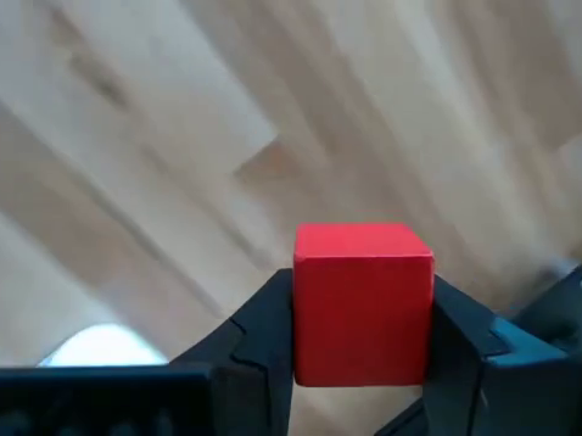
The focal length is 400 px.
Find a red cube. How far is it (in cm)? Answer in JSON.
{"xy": [363, 303], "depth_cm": 8.2}
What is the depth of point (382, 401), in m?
0.275
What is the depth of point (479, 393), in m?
0.064
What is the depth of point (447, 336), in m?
0.075
